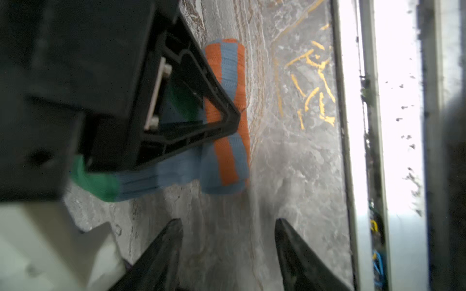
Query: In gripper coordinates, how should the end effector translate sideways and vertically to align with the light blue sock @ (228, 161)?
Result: Right: 1 mm, up: 22 mm.
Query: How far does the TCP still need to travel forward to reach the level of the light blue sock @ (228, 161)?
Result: Approximately 35 mm.
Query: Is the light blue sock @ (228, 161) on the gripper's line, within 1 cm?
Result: Nope
